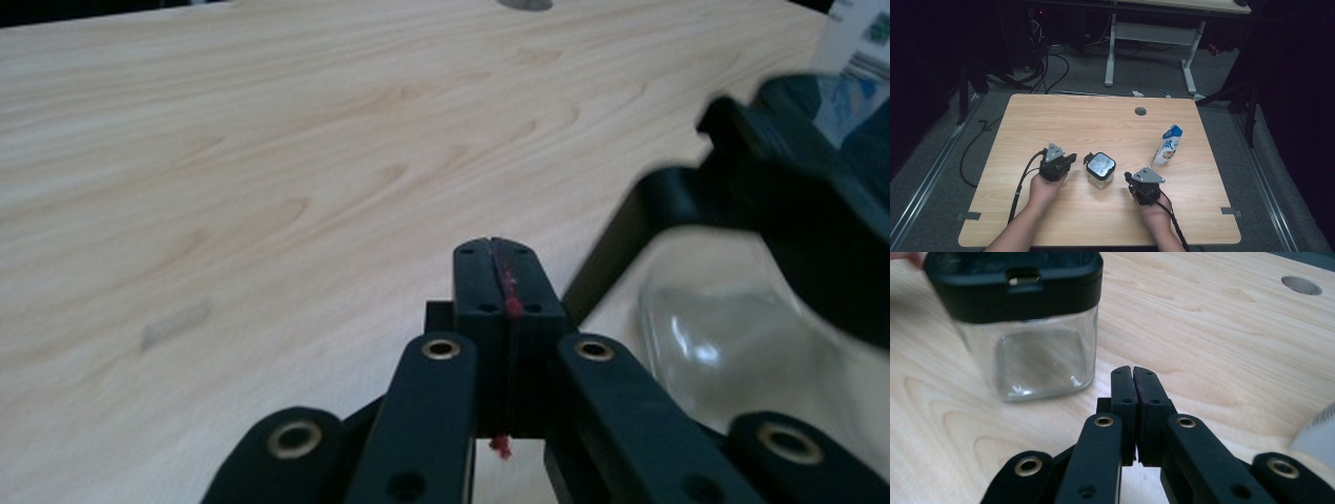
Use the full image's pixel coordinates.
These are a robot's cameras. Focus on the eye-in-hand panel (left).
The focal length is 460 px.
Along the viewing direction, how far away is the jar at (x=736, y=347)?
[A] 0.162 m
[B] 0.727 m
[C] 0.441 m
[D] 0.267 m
[A] 0.162 m
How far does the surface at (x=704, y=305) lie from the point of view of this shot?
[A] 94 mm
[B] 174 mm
[B] 174 mm
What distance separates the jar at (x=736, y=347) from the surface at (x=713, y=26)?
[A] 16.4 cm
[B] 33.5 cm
[B] 33.5 cm
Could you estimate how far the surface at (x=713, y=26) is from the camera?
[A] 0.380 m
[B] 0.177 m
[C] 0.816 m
[A] 0.380 m
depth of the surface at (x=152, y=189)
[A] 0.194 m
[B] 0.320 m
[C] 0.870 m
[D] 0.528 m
[A] 0.194 m
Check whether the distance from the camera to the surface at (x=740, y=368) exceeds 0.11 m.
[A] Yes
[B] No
[A] Yes
